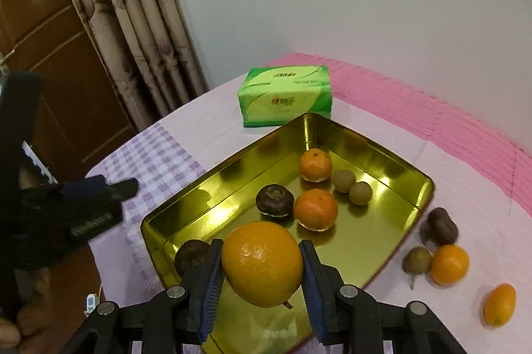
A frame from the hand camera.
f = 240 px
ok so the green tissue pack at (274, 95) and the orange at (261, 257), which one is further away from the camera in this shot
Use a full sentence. Between the green tissue pack at (274, 95) and the orange at (261, 257), the one lying at greater depth is the green tissue pack.
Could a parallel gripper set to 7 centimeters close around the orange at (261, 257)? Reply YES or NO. YES
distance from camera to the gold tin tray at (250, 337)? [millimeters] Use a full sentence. Measured from the camera, the gold tin tray at (250, 337) is 172 millimeters away.
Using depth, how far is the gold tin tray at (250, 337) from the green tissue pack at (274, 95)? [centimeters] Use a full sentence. Measured point to point, the gold tin tray at (250, 337) and the green tissue pack at (274, 95) are 28.9 centimeters apart.
